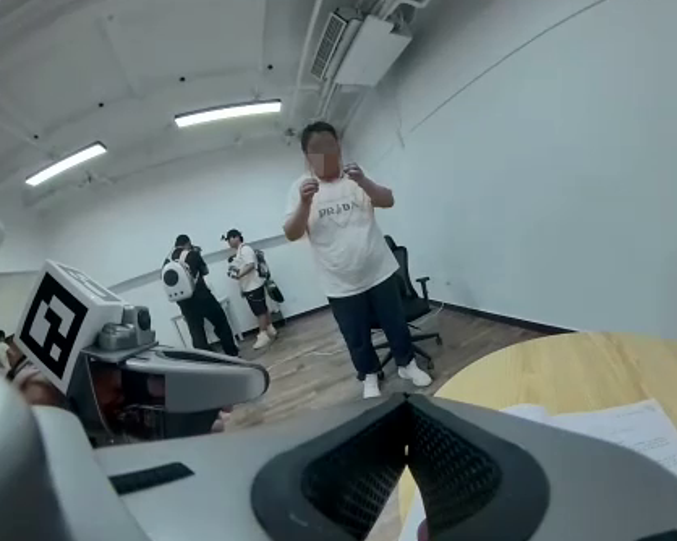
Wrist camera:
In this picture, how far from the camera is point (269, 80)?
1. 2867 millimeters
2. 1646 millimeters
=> 1.
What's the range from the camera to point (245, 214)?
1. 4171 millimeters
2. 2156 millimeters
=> 1.
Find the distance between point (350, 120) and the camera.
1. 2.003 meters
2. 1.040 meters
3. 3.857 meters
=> 3.
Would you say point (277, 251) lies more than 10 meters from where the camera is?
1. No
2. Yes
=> 1.
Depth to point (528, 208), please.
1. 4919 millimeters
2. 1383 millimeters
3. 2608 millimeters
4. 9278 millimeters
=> 2.
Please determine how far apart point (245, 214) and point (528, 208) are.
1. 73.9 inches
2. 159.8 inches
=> 2.
